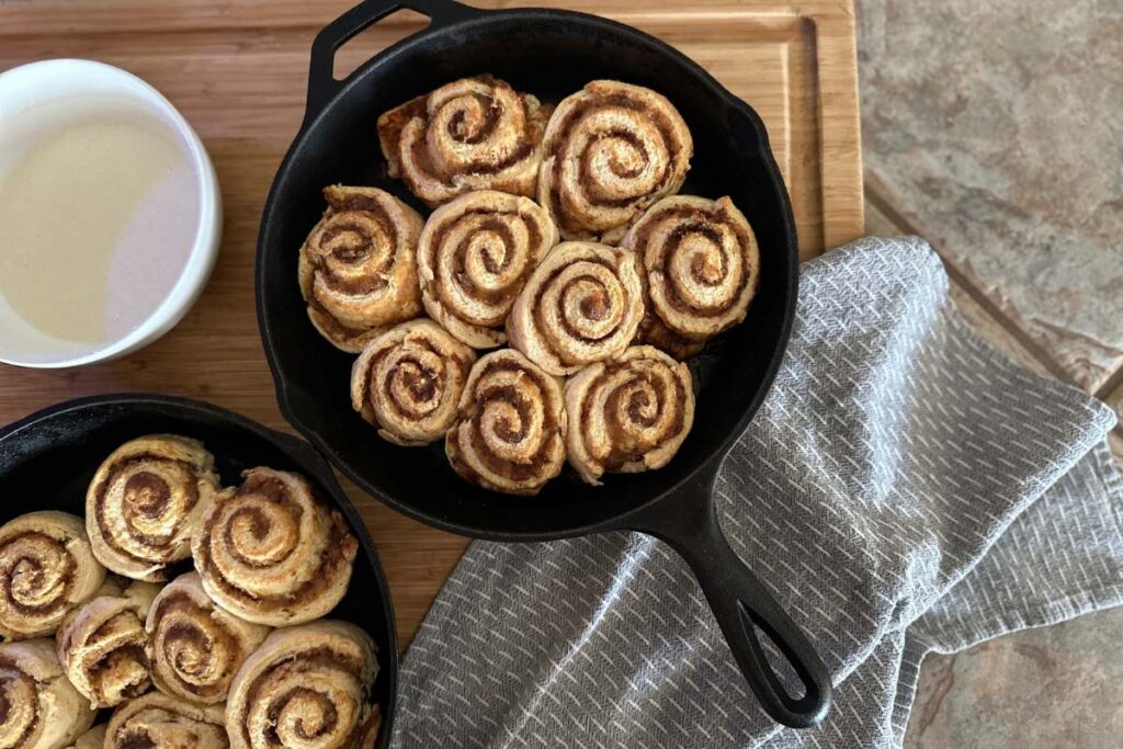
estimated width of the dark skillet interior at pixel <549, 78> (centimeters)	30
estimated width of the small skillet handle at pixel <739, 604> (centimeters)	3
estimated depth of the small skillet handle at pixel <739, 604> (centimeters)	72
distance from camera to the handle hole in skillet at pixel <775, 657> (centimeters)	79
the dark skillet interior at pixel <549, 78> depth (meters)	0.82
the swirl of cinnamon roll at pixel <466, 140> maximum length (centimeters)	9
